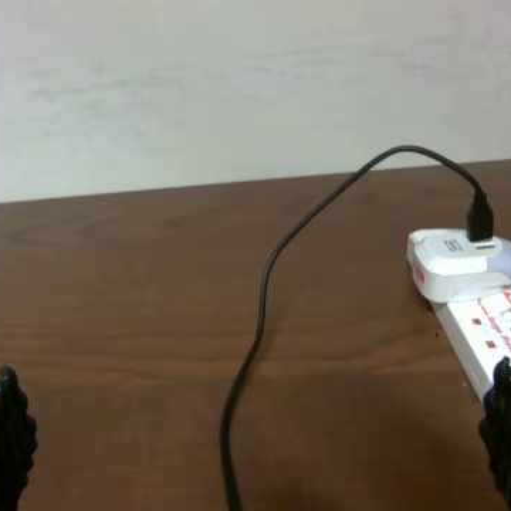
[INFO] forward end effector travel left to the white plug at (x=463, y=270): 0.21 m
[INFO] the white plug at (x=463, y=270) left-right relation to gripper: Right
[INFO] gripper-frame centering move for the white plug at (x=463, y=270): 0.15 m to the right, then 0.07 m down
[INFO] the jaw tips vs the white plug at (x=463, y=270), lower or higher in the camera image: Lower
